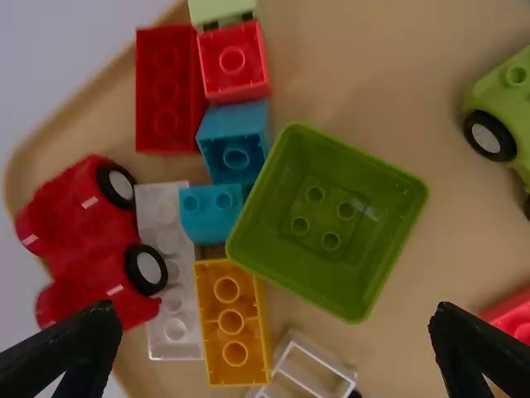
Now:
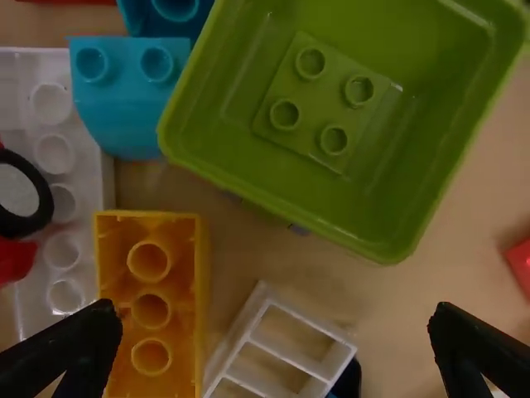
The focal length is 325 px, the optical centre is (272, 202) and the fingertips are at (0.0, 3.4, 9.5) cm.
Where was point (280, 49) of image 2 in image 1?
[296, 186]
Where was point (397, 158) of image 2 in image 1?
[372, 253]
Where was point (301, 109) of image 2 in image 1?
[309, 222]
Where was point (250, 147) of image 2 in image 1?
[278, 245]
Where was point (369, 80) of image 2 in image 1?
[351, 204]
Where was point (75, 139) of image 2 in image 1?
[179, 232]
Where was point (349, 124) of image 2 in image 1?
[339, 231]
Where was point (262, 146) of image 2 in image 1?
[286, 242]
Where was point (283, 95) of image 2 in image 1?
[298, 214]
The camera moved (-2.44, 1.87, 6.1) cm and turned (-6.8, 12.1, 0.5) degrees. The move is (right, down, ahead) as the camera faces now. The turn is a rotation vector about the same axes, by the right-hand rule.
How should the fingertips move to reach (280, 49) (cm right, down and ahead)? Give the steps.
Match in image 1: (296, 186)
Lens distortion: small
Without the rotation = (296, 186) rotated by (6.8, -12.1, -0.5) degrees = (227, 147)
Parallax in y = 147 − 49 = 98 px
Pixels from centre = 147 − 202 = -55 px
Depth = (focal length × move down − pixels from centre × move ahead) / parallax = (325 × 1.87 − (-55) × 6.1) / 98 = (607.75 − (-335.5)) / 98 = 943.25 / 98 = 9.6 cm
Right of the camera = (x − centre x) × depth / focal length = (280 − 272) × 9.6 / 325 = 0.2 cm
Down from the camera = (y − centre y) × depth / focal length = (49 − 202) × 9.6 / 325 = -4.5 cm
From the fingertips = (right, down, depth) − fingertips = (0.2, -4.5, 9.6) − (0.0, 3.4, 9.5) = (0.2, -7.9, 0.1) cm
Would the fingertips close on that exact spot? no
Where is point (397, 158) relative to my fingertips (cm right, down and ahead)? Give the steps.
Match in image 1: (372, 253)
Lens distortion: small
Without the rotation = (372, 253) rotated by (6.8, -12.1, -0.5) degrees = (300, 212)
Parallax in x = 300 − 397 = -97 px
Pixels from centre = 300 − 272 = 28 px
Depth = (focal length × move right − pixels from centre × move ahead) / parallax = (325 × (-2.44) − 28 × 6.1) / (-97) = (-793 − 170.8) / (-97) = -963.8 / (-97) = 9.9 cm
Right of the camera = (x − centre x) × depth / focal length = (397 − 272) × 9.9 / 325 = 3.8 cm
Down from the camera = (y − centre y) × depth / focal length = (158 − 202) × 9.9 / 325 = -1.3 cm
From the fingertips = (right, down, depth) − fingertips = (3.8, -1.3, 9.9) − (0.0, 3.4, 9.5) = (3.8, -4.7, 0.4) cm
Would the fingertips close on that exact spot? no
